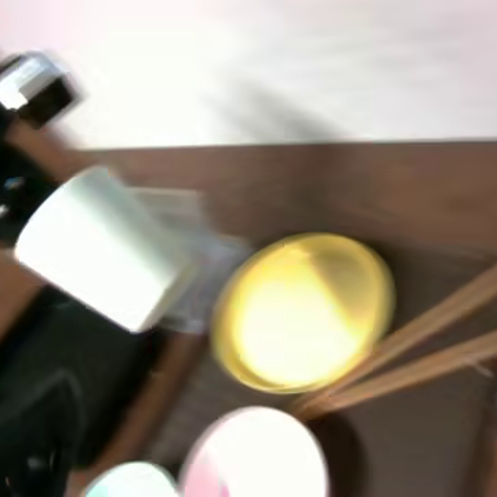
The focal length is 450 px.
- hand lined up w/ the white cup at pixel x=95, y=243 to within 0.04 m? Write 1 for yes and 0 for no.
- 0
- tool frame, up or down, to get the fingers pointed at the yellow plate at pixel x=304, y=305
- down
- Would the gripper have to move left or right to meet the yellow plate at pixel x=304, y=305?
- right
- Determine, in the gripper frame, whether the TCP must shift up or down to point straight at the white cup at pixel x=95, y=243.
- down
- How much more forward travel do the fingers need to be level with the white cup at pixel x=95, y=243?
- 15.1 cm
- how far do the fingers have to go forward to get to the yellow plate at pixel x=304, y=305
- 33.6 cm
